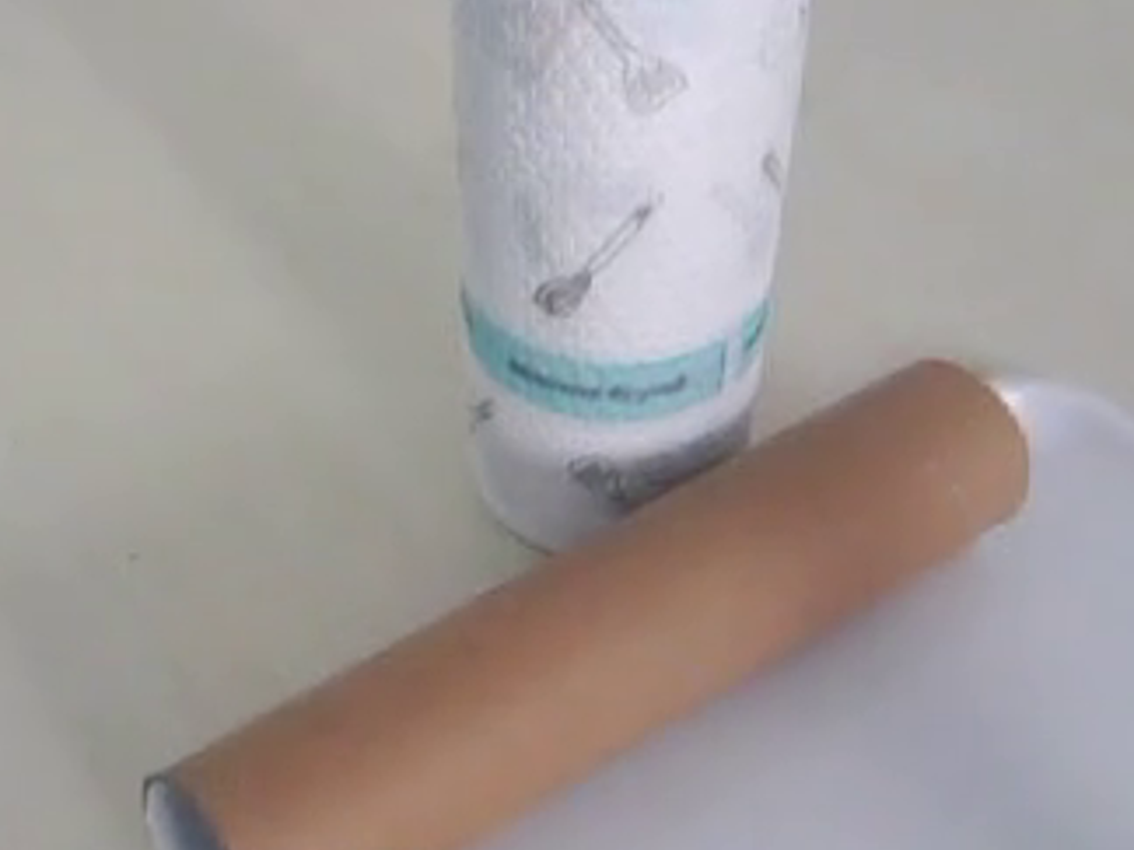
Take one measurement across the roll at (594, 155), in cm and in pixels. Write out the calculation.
True span ≈ 7.9 cm
Edge pixels: (456, 155), (789, 155)
Span in pixels = 789 − 456 = 333 px
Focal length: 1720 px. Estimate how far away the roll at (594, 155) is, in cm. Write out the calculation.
Depth = focal length × true span ÷ span in pixels = 1720 × 7.9 ÷ 333 = 40.8 cm
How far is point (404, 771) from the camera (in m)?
0.395
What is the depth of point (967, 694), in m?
0.456
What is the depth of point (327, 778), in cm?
39.0
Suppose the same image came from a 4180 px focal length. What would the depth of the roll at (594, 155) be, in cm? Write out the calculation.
Depth = focal length × true span ÷ span in pixels = 4180 × 7.9 ÷ 333 = 99.2 cm
